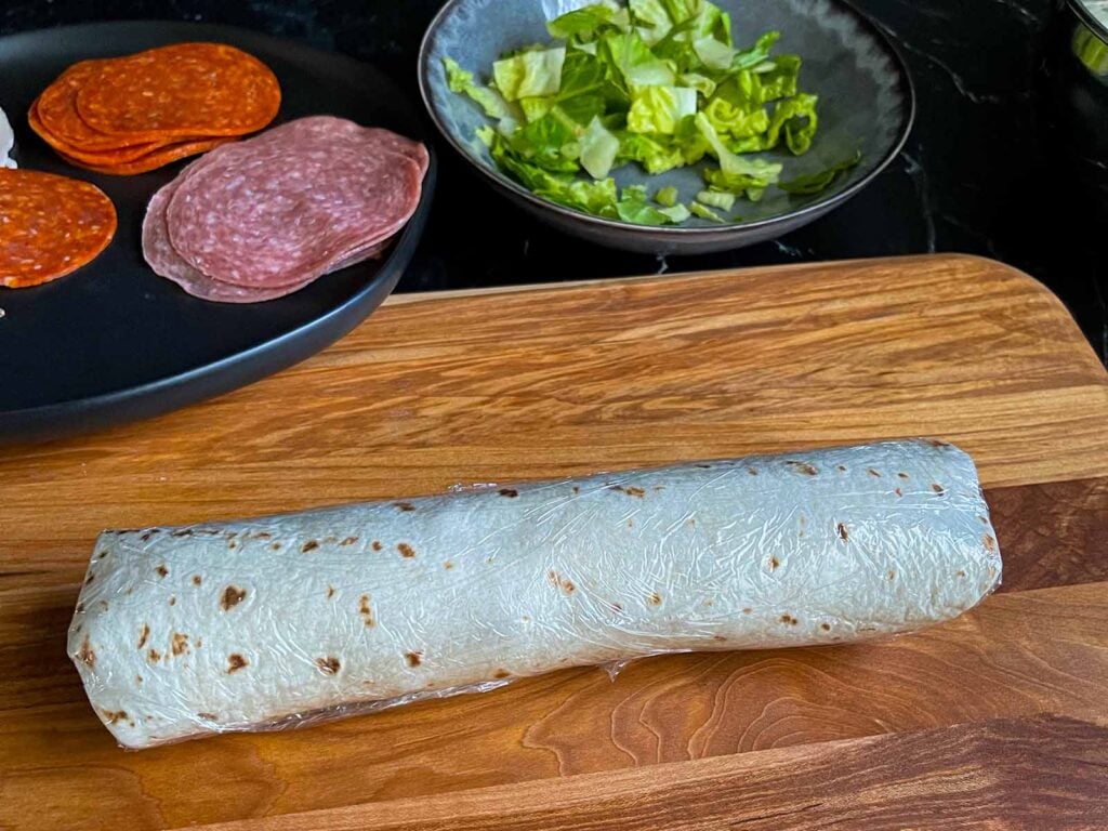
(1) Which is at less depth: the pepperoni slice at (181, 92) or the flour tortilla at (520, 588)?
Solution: The flour tortilla.
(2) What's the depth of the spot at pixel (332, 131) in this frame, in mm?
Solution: 583 millimetres.
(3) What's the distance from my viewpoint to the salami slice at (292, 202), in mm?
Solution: 561 millimetres.
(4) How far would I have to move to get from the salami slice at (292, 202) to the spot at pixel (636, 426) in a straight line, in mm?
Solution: 149 millimetres.
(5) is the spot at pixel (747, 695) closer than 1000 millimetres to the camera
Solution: Yep.
